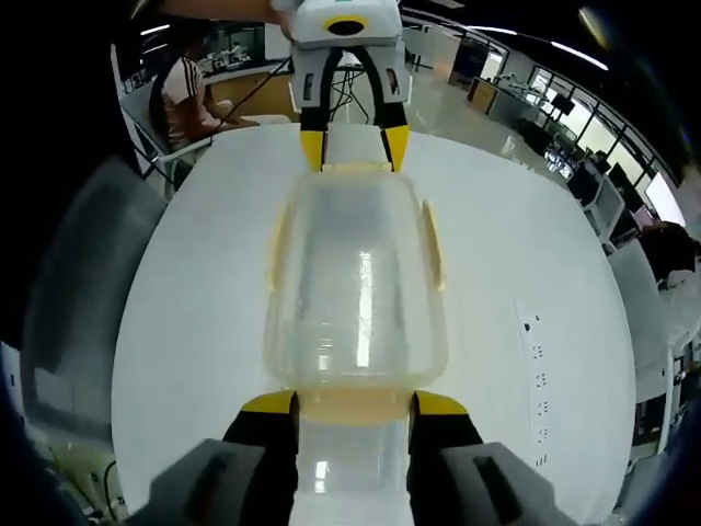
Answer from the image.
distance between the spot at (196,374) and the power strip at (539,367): 0.44m
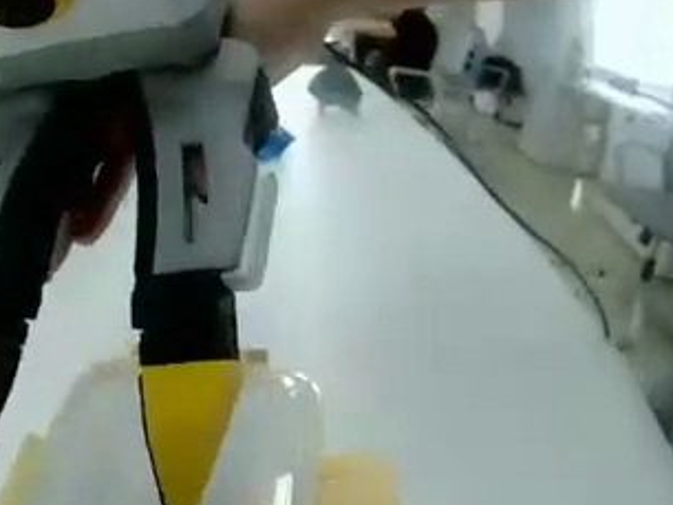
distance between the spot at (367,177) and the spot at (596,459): 0.45m
